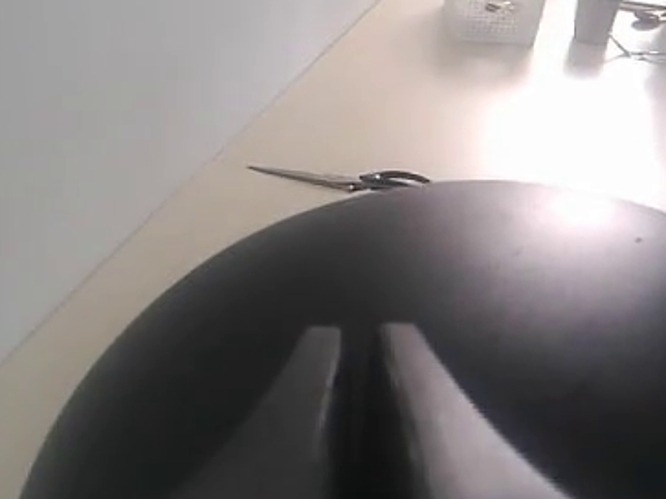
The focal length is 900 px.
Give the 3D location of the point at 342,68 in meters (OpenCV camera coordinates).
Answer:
(0.011, -0.227, 1.121)

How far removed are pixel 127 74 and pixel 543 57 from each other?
2.134ft

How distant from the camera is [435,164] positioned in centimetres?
92.2

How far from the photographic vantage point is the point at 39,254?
667 mm

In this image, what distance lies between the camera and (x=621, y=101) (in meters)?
1.06

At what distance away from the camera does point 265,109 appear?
1.01 metres

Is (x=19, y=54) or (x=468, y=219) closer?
(x=468, y=219)

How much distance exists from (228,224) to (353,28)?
1.738 ft

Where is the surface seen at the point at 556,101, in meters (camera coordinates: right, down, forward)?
(0.267, -0.176, 1.059)

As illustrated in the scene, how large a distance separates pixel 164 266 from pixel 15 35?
0.815ft

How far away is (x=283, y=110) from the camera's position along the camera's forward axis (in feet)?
3.33

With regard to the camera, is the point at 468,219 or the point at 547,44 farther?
the point at 547,44

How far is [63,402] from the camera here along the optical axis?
631 millimetres

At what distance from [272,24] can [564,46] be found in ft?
1.51

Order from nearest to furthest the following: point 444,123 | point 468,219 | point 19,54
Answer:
1. point 468,219
2. point 19,54
3. point 444,123

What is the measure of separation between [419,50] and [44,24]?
2.206 feet

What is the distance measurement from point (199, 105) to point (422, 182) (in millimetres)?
229

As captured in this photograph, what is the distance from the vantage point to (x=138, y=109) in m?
0.74

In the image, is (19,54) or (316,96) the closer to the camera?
(19,54)

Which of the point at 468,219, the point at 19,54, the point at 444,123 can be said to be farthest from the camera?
the point at 444,123

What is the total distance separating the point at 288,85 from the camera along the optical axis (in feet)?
3.49

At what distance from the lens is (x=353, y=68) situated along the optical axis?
1.12 meters

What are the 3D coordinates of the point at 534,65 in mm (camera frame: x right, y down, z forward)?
(262, -240, 1154)
